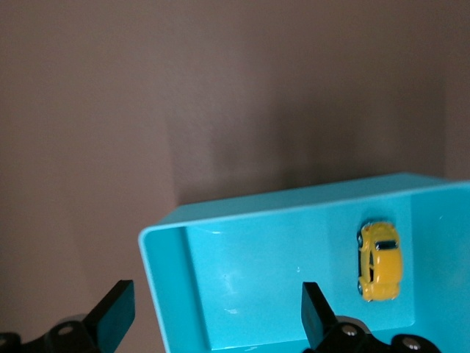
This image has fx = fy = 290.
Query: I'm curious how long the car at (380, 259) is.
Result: 0.097 m.
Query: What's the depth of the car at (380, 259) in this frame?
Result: 0.334 m.
